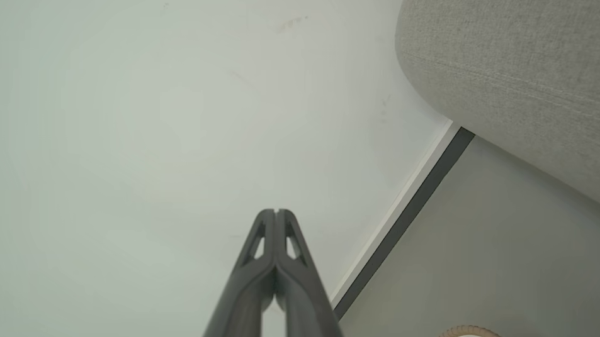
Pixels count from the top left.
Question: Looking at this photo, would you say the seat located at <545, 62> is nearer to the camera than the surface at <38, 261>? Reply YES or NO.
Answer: YES.

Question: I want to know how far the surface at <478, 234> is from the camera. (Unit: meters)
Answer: ~0.572 meters.

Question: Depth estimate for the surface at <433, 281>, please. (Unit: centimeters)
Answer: ~62.5 centimeters.

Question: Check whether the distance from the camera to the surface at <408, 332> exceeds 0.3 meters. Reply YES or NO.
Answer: YES.

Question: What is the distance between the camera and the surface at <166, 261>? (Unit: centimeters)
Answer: ~65.3 centimeters.

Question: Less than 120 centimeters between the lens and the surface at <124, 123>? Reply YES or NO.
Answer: YES.

